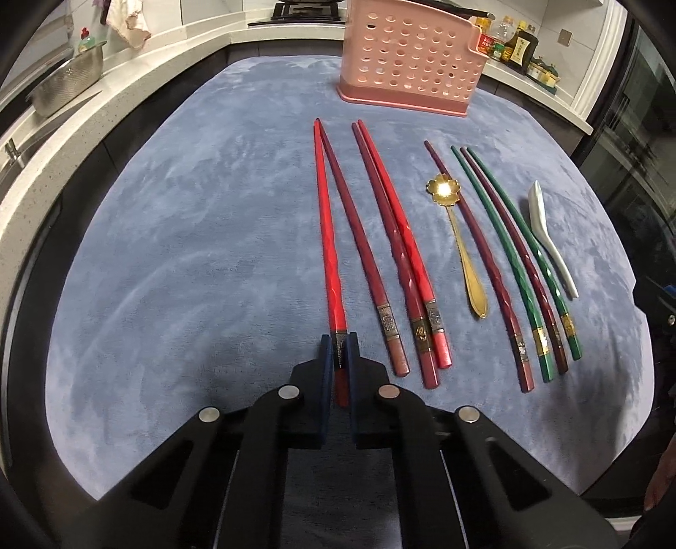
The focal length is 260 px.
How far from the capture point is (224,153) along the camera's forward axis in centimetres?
20.0

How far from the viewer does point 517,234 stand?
0.182 m

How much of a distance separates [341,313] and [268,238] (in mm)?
67

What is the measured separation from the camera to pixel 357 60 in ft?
0.721

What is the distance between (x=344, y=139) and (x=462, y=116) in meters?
0.213

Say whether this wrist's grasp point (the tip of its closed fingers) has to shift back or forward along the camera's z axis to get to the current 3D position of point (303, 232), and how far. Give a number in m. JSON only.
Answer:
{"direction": "forward", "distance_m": 0.033}

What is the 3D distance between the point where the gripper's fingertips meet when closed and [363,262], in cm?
5.0

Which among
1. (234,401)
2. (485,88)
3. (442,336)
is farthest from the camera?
(485,88)

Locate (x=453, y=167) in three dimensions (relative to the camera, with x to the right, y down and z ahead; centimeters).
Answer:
(11.2, -10.4, 21.9)

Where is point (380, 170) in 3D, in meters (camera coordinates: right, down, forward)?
(0.034, -0.083, 0.196)

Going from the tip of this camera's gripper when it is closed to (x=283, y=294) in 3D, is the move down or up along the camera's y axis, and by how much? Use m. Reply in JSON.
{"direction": "up", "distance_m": 0.024}

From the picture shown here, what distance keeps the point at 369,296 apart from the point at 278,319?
0.052 metres

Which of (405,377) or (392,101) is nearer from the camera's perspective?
(405,377)

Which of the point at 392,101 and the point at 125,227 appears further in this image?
the point at 392,101

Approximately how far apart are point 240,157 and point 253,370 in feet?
0.565

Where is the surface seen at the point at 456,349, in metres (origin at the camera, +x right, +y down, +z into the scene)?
(0.068, 0.044, 0.135)

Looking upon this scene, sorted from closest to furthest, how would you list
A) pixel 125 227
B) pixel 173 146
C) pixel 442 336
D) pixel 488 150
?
pixel 442 336 → pixel 125 227 → pixel 173 146 → pixel 488 150

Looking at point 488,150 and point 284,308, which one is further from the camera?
point 488,150

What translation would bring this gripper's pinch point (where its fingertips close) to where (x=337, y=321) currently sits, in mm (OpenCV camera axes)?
(0, -10, 5)

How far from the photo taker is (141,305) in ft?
0.420

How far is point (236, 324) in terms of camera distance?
13.1 centimetres

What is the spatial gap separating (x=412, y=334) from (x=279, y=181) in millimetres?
143

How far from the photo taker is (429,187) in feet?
0.631

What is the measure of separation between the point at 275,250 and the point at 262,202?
0.043m

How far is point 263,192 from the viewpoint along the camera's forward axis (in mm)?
178

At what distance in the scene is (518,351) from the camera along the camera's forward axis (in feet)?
0.430

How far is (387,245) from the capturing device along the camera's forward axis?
0.165 meters
